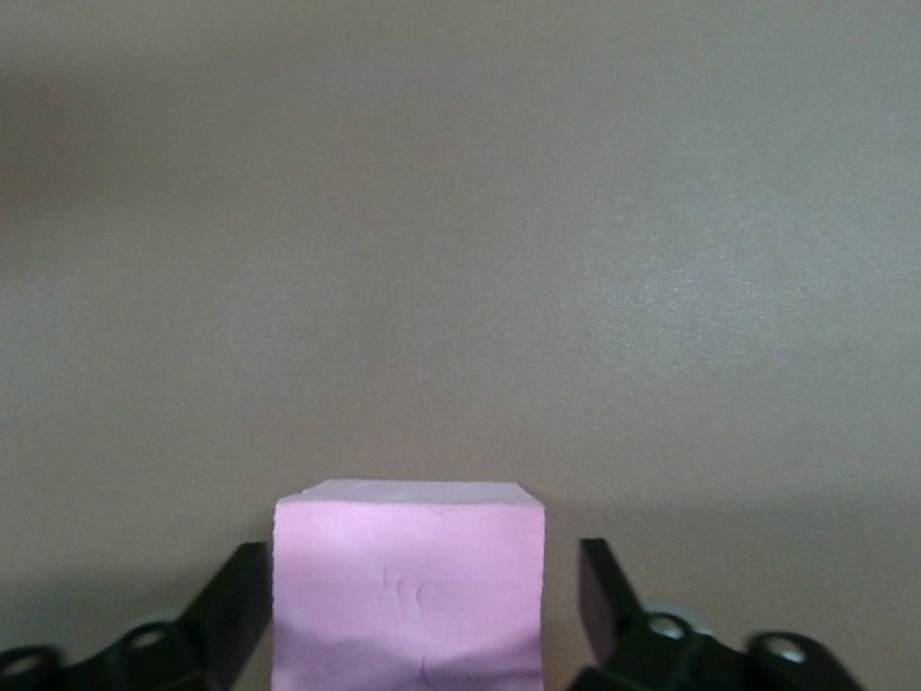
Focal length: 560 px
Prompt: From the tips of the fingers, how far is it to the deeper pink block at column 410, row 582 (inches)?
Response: Roughly 1.4 inches

